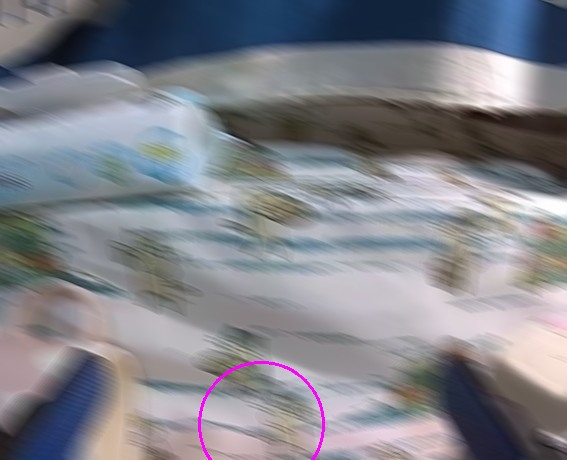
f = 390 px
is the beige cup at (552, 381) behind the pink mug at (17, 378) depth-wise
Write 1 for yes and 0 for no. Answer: 0
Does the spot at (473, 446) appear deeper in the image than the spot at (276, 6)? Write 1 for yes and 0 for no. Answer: 0
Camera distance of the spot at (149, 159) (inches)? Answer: Approximately 7.6 inches.
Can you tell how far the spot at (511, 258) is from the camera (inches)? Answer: About 10.1 inches.
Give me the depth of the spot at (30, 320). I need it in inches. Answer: Its depth is about 8.1 inches.
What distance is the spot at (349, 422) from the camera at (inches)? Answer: Looks like 9.6 inches.
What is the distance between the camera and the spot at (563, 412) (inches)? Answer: Roughly 4.3 inches.
